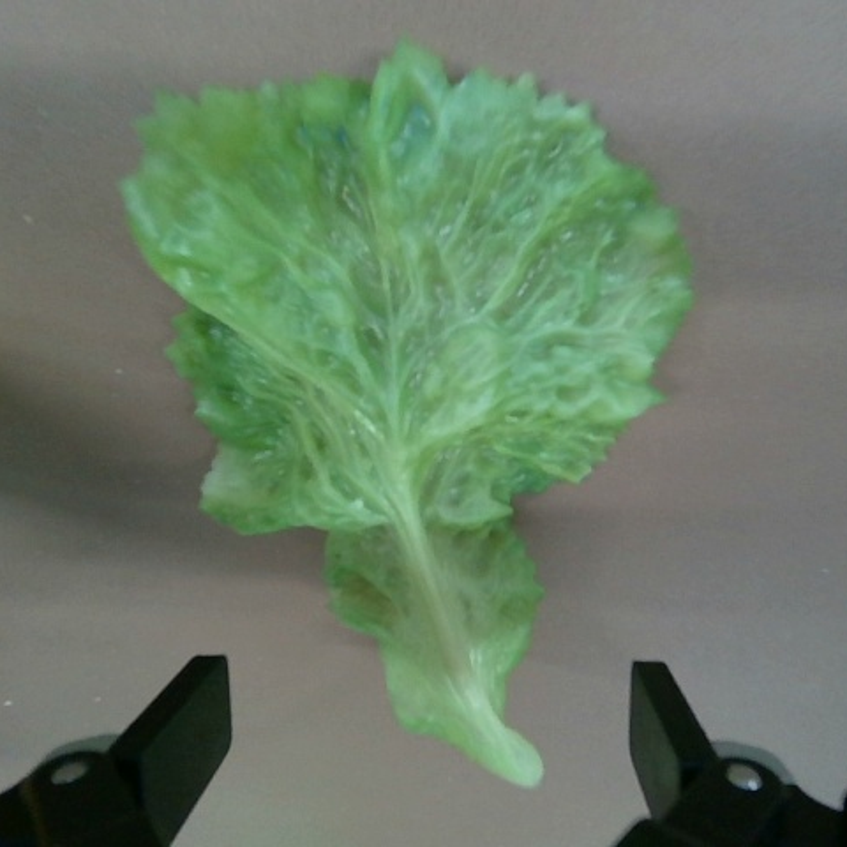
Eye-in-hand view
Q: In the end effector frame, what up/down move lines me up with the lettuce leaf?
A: 8.9 centimetres up in the tool frame.
